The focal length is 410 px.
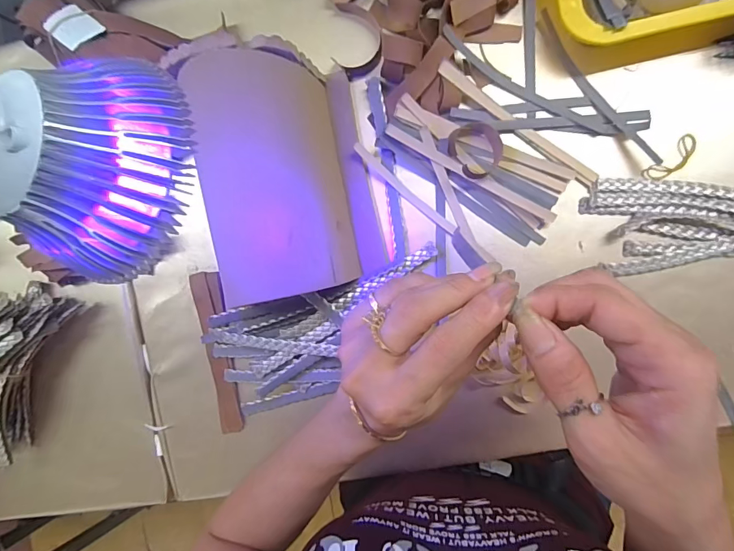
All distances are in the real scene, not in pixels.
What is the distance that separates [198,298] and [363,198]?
0.200 meters

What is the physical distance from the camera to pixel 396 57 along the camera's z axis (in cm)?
36.2

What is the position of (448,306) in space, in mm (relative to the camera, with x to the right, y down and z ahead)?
(37, 14, 186)

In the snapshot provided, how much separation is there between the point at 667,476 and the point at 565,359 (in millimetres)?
57

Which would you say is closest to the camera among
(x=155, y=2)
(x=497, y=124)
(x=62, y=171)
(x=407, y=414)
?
(x=62, y=171)

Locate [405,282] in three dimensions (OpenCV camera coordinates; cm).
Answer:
(2.0, 0.4, 21.3)

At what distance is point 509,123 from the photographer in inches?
14.77

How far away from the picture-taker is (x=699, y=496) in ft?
0.541

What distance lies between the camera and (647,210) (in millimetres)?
369

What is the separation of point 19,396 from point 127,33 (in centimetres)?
38.8

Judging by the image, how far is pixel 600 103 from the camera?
37.1 cm

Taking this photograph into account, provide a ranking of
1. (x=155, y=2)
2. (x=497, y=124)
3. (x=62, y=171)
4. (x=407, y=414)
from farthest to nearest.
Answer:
(x=155, y=2) > (x=497, y=124) > (x=407, y=414) > (x=62, y=171)

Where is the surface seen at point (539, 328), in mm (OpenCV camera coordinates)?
(76, 23, 181)

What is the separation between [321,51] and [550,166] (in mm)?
244

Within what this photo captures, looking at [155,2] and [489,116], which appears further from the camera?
[155,2]

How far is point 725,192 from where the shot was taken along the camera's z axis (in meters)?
0.355

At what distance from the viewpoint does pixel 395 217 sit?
0.393 m

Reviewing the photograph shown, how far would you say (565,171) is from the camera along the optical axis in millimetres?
374

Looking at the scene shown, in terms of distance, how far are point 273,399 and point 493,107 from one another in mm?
352

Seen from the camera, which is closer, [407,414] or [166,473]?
[407,414]

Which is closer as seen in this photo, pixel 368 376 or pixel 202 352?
pixel 368 376

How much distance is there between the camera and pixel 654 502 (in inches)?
6.55

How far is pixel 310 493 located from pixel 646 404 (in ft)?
0.733
